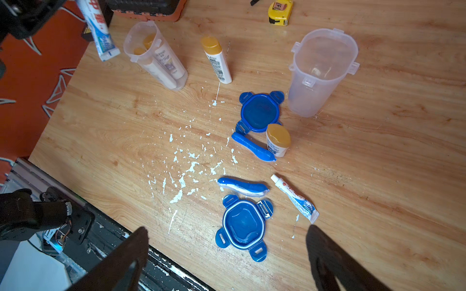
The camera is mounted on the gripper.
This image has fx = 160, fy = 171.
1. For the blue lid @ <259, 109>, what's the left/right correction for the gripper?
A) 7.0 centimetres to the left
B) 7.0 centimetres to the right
B)
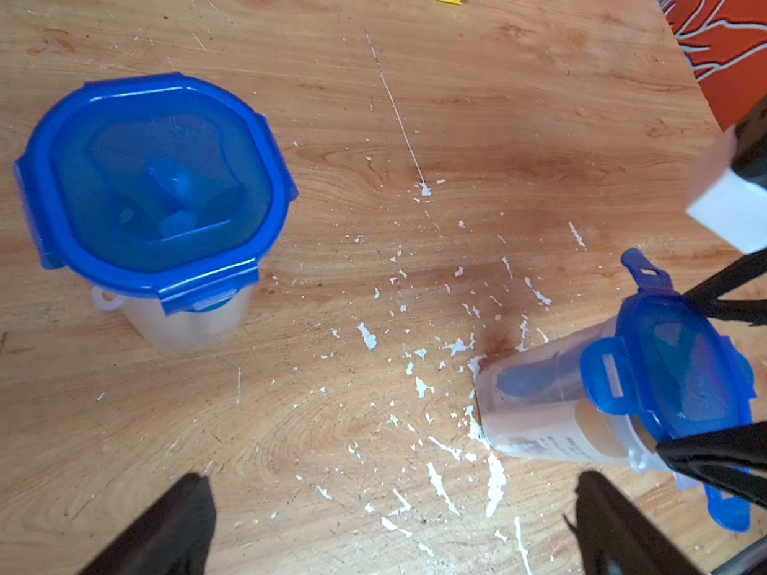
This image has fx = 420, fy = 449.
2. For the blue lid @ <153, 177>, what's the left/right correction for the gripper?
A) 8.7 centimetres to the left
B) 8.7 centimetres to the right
A)
